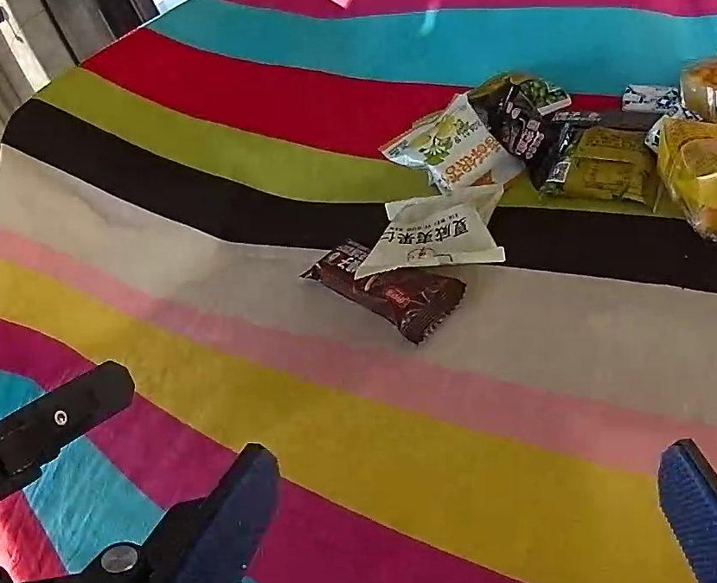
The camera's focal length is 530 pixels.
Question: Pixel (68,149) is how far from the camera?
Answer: about 14.8 inches

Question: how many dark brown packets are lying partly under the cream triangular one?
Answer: one

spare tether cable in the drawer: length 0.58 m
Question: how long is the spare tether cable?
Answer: The spare tether cable is 0.58 m long.

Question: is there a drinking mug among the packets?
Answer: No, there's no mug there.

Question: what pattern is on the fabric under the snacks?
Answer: multicolored stripes

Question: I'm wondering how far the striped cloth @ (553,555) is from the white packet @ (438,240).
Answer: about 5.8 inches

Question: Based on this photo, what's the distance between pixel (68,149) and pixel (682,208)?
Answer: about 16.7 inches

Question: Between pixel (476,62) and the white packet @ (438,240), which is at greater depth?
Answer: pixel (476,62)

